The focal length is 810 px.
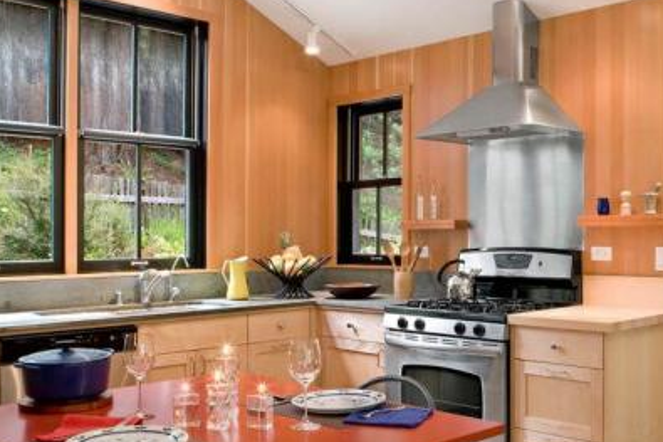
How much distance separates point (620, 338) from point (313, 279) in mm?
2614

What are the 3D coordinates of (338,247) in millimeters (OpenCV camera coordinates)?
(50, 186, 5593)

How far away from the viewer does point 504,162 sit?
4493mm

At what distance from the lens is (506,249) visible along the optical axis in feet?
14.5

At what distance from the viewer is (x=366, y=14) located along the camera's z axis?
4.96 meters

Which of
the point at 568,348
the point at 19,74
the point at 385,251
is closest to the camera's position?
the point at 568,348

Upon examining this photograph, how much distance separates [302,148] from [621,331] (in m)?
2.77

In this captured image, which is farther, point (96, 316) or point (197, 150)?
point (197, 150)

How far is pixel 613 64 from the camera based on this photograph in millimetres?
4036

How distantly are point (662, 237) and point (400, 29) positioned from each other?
2.06m

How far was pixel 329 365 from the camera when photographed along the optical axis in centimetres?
470

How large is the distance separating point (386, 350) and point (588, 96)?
1679 mm

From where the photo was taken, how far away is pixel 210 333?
13.8 feet

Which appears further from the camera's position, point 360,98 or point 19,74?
point 360,98

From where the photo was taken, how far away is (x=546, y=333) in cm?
351

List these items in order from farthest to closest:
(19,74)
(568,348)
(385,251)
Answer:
(385,251)
(19,74)
(568,348)

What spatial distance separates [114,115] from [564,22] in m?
2.50

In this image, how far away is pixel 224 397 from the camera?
2131 mm

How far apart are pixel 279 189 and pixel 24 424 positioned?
332 centimetres

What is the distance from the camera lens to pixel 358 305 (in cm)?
446

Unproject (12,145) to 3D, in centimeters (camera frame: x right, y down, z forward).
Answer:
(-160, -37, 436)

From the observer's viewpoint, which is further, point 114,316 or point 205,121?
point 205,121

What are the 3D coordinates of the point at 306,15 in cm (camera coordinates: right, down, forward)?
(-15, -127, 521)
